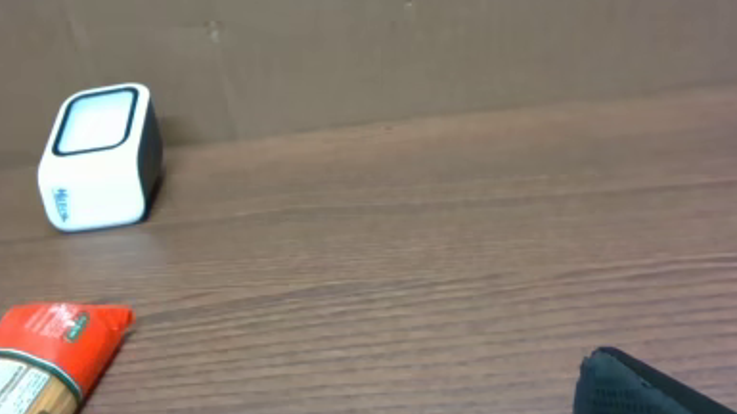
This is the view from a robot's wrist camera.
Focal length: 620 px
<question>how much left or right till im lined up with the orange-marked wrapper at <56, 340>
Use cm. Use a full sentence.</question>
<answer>Measured left/right from the fingertips, the orange-marked wrapper at <56, 340> sits 13.3 centimetres left.</answer>
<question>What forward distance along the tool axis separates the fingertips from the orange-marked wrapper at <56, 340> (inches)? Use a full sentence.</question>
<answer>The forward distance from the fingertips along the gripper's pointing direction to the orange-marked wrapper at <56, 340> is 8.1 inches.</answer>
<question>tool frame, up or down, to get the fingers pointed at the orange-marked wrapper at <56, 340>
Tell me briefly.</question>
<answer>It's down.</answer>
